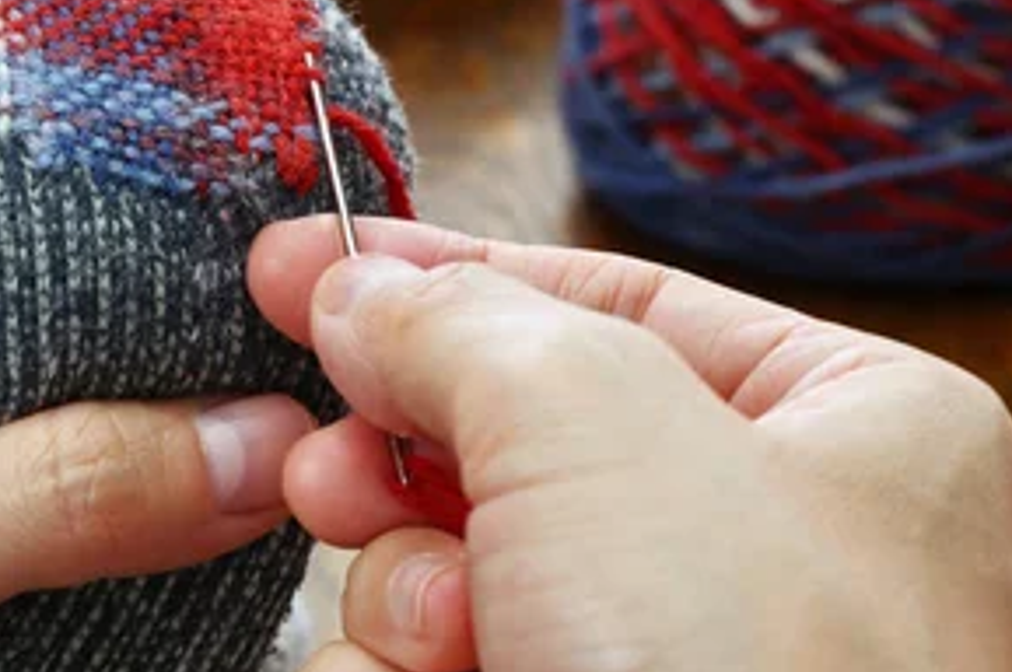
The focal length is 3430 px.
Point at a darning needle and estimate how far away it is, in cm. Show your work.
Pixel: (344, 222)
Opposite edges: (309, 57), (404, 484)
Size in pixels = √((404 − 309)² + (484 − 57)²) = 437 px
Actual size ≈ 5.0 cm
Distance = focal length × actual size / size in pixels = 3430 × 5.0 / 437 = 39.2 cm
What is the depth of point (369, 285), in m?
0.378
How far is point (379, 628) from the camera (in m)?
0.387
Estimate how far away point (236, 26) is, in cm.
39.7
